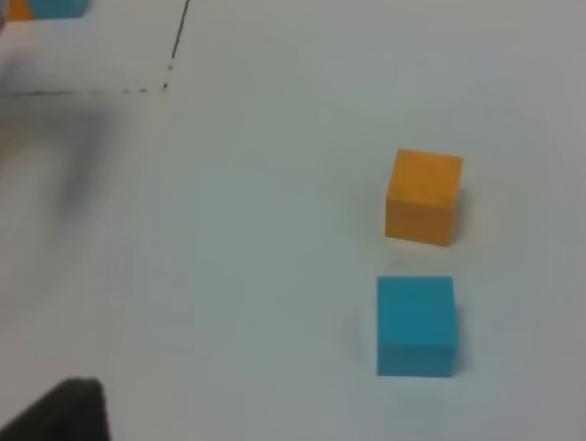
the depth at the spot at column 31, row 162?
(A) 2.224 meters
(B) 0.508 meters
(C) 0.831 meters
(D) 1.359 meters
B
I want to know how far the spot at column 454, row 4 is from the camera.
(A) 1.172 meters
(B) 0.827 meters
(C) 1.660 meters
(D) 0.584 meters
D
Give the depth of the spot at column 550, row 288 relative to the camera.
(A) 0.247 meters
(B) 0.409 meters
B
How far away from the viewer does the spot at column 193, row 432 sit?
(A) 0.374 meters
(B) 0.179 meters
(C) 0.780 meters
A
